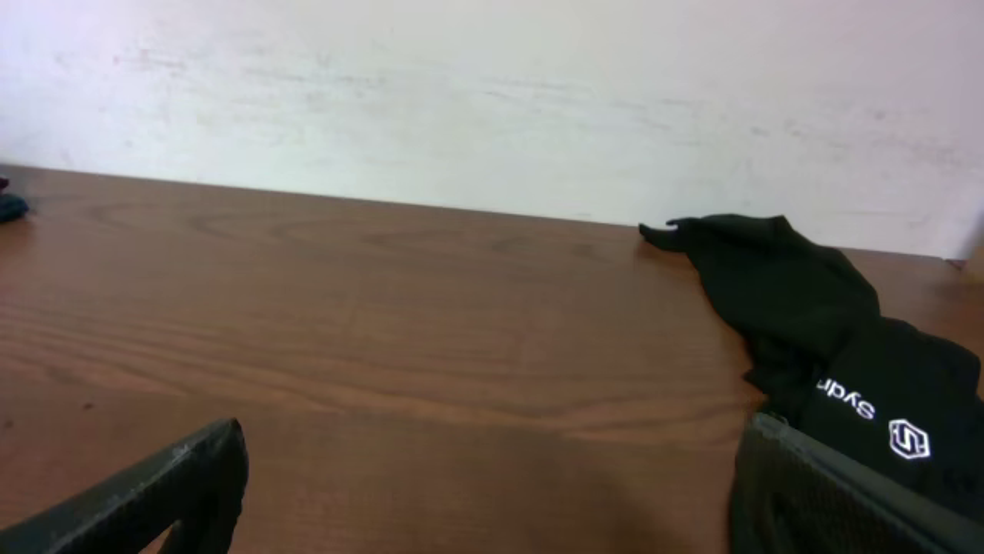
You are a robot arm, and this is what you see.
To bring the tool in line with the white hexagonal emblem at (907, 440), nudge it right.
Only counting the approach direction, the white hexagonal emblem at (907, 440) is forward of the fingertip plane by 15 cm.
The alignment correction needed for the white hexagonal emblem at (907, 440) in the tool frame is 24 cm to the right and 13 cm down.
